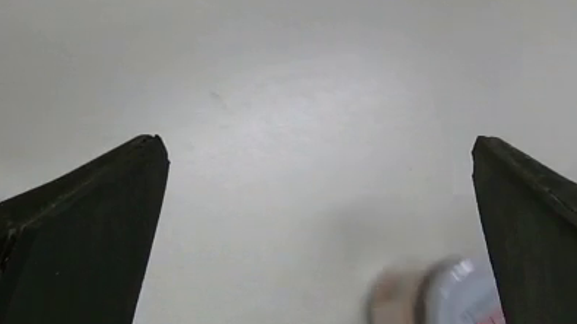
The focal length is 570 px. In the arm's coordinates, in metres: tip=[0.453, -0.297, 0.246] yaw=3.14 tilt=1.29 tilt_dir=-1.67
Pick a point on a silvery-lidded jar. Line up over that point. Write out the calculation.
Silvery-lidded jar: pixel (453, 318)
Where the gripper would land: (213, 244)
Gap right in the picture: about 0.110 m
Gap up in the picture: about -0.044 m
Picture right, in the arm's axes = (cos(yaw), sin(yaw)) = (cos(3.14), sin(3.14)) = (-1.000, 0.002)
Picture up, in the arm's axes = (-sin(yaw), cos(yaw)) = (-0.002, -1.000)
Move = gap right * picture right + gap up * picture up = 0.110 * (-1.000, 0.002) + (-0.044) * (-0.002, -1.000) = (-0.110, 0.044) m
Target = tip + move = (0.453, -0.297) + (-0.110, 0.044) = (0.343, -0.253) m
Distance to move = sqrt((-0.110)^2 + 0.044^2) = 0.118 m
Lined up already (within 0.02 m)? 0.118 >= 0.02, so no
